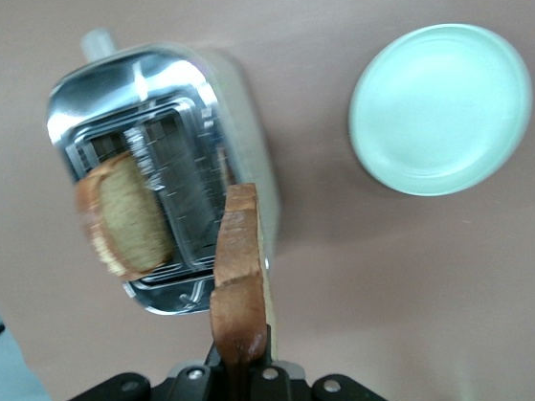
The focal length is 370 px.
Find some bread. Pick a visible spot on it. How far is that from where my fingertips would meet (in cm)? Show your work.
Where the fingertips would meet: pixel (242, 344), depth ≈ 16.4 cm
Bread: pixel (123, 223), depth ≈ 31.6 cm
Ahead = object depth - fingertip depth = 31.6 - 16.4 = 15.2 cm
Right of the fingertips ≈ -11.1 cm
Down from the fingertips ≈ -4.6 cm
Distance = √(ahead² + right² + down²) = √(15.2² + (-11.1)² + (-4.6)²) = 19.4 cm
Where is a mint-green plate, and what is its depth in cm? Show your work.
Location: (440, 106)
Opposite edges: (350, 110), (529, 110)
Size in pixels = 529 - 350 = 179 px
Physical size ≈ 20.4 cm
Depth = focal length × physical size / size in pixels = 370 × 20.4 / 179 = 42.2 cm
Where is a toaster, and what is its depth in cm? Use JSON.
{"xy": [168, 103], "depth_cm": 30.0}
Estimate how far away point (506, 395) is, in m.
0.603
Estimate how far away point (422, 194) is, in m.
0.475
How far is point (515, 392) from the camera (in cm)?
60.0
